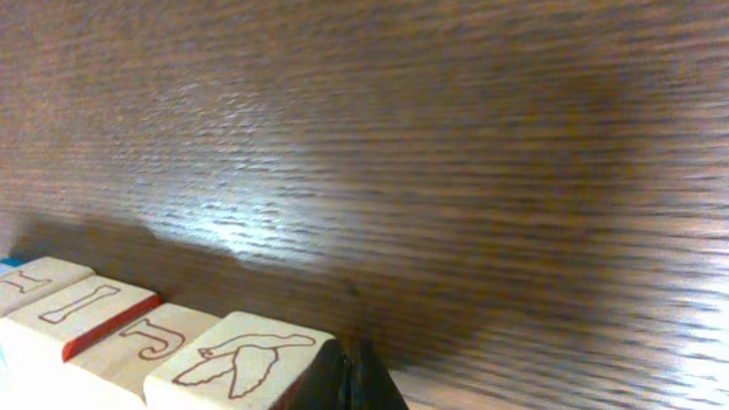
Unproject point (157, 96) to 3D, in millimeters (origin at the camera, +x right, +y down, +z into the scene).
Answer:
(-51, -27, 106)

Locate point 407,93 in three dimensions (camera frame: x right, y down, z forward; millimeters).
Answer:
(7, -20, 78)

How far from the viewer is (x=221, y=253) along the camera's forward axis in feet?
0.37

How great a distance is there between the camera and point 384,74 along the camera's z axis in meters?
0.08

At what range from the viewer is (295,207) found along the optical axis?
9.7 centimetres

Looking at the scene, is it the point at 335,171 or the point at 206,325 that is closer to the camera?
the point at 335,171

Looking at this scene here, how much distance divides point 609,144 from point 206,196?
86 mm

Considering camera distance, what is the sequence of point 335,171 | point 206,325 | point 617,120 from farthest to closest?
1. point 206,325
2. point 335,171
3. point 617,120

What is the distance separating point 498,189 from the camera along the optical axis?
0.08 meters

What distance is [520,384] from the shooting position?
85mm

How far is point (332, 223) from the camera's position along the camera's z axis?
94 millimetres

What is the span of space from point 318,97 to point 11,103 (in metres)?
0.12

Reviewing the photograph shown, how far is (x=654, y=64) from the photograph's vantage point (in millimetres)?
62

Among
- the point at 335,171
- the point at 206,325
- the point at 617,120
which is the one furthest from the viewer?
the point at 206,325

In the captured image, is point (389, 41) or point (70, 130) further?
point (70, 130)

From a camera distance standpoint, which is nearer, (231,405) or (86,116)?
(231,405)

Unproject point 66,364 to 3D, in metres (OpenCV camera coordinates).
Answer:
(-0.071, 0.038, 0.101)

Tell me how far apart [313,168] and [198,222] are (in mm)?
40

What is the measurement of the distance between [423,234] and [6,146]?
0.489ft

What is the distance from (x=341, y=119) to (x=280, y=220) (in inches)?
1.13

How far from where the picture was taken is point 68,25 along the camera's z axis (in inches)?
4.42

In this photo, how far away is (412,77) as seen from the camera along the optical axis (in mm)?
77

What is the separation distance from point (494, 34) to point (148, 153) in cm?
9.0
